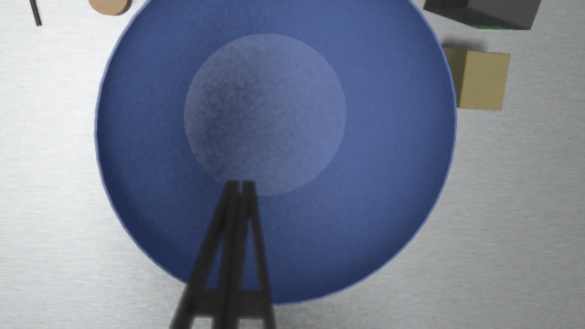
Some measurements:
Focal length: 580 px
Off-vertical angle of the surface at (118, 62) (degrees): 13
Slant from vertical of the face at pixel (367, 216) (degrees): 33
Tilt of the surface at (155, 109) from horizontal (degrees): 42
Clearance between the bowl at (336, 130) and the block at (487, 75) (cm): 2.1
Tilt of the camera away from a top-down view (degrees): 17
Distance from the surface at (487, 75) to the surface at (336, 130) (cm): 10.4
